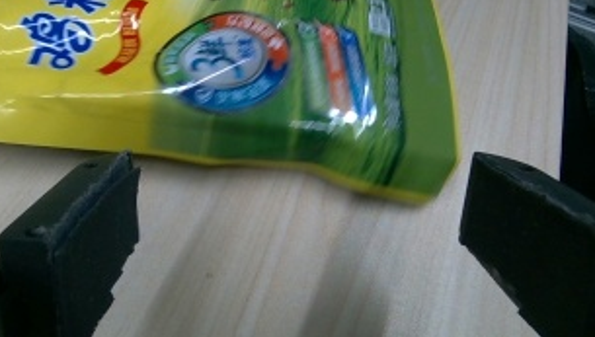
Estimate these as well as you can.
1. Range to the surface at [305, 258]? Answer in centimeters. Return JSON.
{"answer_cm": 12.9}
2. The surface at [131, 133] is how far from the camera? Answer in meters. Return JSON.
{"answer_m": 0.124}
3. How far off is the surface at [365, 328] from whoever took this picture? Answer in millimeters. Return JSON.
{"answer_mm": 123}
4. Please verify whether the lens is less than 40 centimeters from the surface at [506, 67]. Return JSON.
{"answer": true}
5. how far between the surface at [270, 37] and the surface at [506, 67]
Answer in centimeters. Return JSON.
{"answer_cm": 10.7}
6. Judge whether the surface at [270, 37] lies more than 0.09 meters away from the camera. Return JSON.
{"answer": true}
